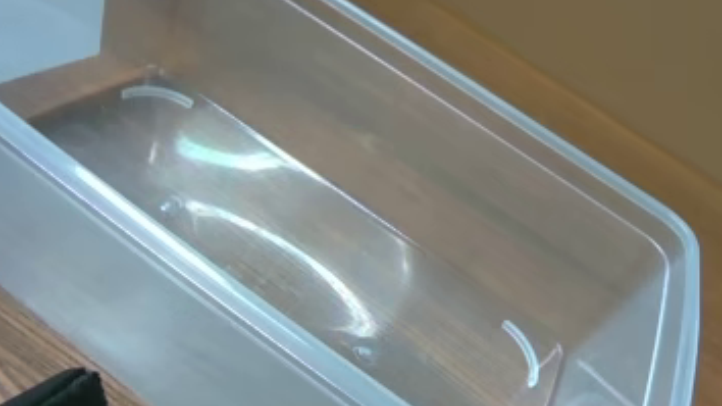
the surface at (282, 188) vs the surface at (521, 396) depth delta (centimeters): 4.8
distance from camera to the surface at (86, 398) (centimeters): 9.6
range the surface at (11, 33) to the surface at (521, 396) (centimeters): 29.8
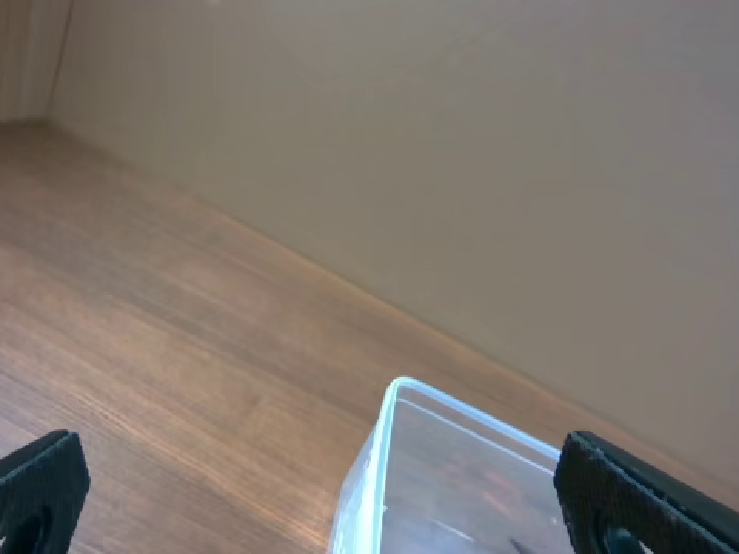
the surface at (588, 225) vs the surface at (273, 436) depth delta (centimeters): 21.6
distance from camera to the surface at (519, 514) (centimeters): 37.3
range the surface at (202, 305) to the surface at (350, 80) (centimeters): 30.8
